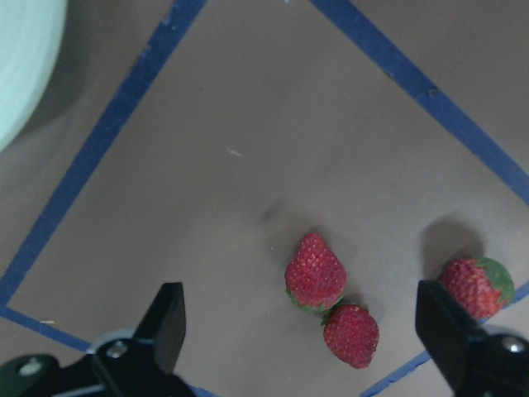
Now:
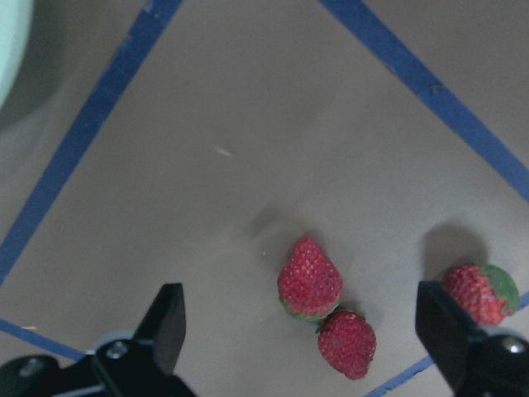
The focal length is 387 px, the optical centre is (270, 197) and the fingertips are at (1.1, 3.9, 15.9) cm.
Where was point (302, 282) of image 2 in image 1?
[308, 274]
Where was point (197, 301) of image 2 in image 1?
[206, 295]
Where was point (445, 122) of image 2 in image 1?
[440, 124]
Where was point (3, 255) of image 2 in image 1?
[25, 251]
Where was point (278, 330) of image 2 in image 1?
[285, 323]
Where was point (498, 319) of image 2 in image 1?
[494, 309]
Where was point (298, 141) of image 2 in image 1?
[304, 142]
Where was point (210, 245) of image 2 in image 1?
[220, 241]
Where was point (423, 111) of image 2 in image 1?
[420, 113]
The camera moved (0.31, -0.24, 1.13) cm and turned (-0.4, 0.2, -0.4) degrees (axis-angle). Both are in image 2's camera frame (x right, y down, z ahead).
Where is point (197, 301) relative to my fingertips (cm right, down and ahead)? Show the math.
Same point in image 1: (206, 295)
Lens distortion: small
Without the rotation = (206, 295) rotated by (0.4, -0.2, 0.4) degrees = (204, 292)
Parallax in y = 292 - 301 = -9 px, too small to triangulate
Estimated depth ≈ 21.1 cm
Right of the camera = (x - centre x) * depth / focal length = (197 - 270) * 21.1 / 387 = -4.0 cm
Down from the camera = (y - centre y) * depth / focal length = (301 - 197) * 21.1 / 387 = 5.7 cm
Offset = (right, down, depth) - fingertips = (-4.0, 5.7, 21.1) - (1.1, 3.9, 15.9) = (-5.1, 1.8, 5.2) cm
Would the fingertips close on that exact spot? no
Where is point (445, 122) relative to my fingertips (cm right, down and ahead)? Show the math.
Same point in image 1: (440, 124)
Lens distortion: small
Without the rotation = (440, 124) rotated by (0.4, -0.2, 0.4) degrees = (439, 122)
Parallax in x = 439 - 445 = -6 px, too small to triangulate
Estimated depth ≈ 16.1 cm
Right of the camera = (x - centre x) * depth / focal length = (445 - 270) * 16.1 / 387 = 7.3 cm
Down from the camera = (y - centre y) * depth / focal length = (122 - 197) * 16.1 / 387 = -3.1 cm
Offset = (right, down, depth) - fingertips = (7.3, -3.1, 16.1) - (1.1, 3.9, 15.9) = (6.2, -7.0, 0.2) cm
Would the fingertips close on that exact spot? no
